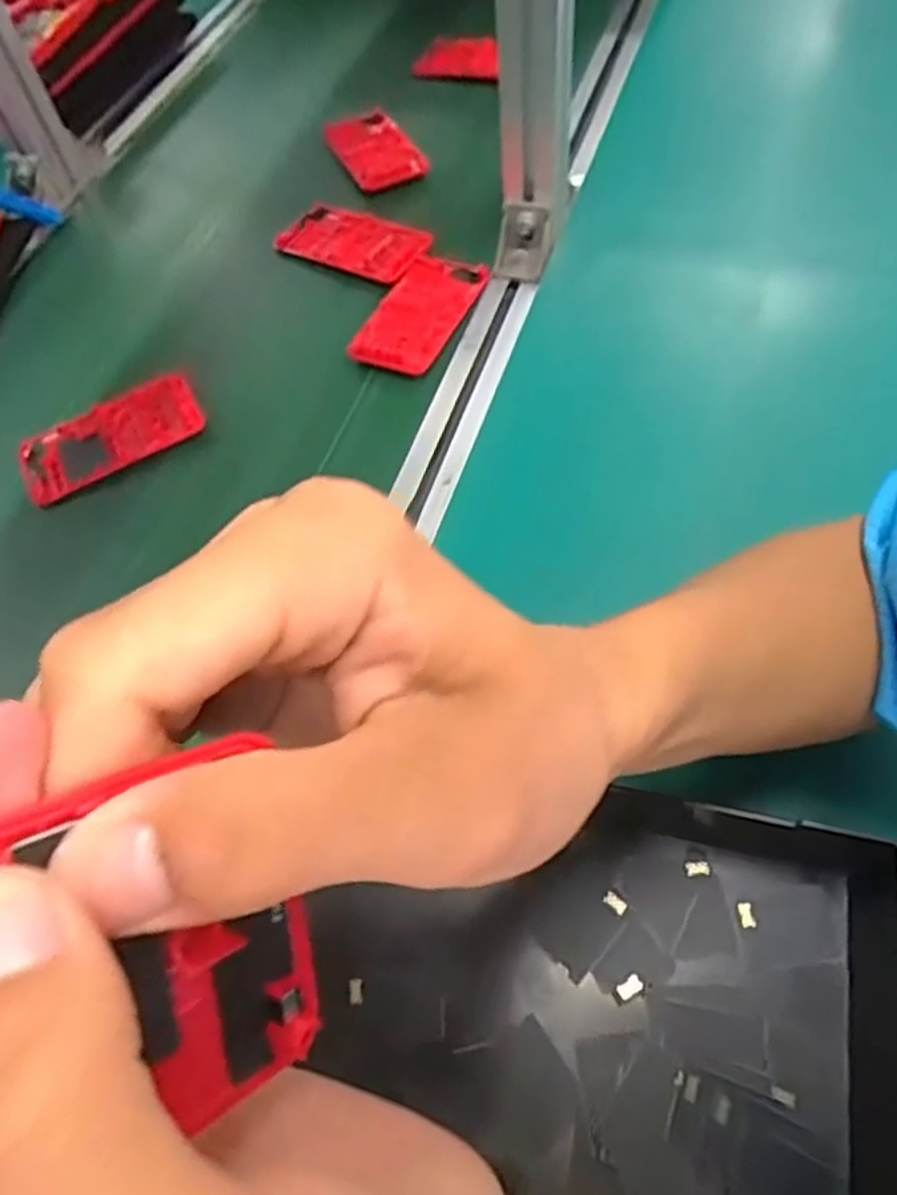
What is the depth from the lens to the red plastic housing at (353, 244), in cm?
61.8
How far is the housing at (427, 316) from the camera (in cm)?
56.5
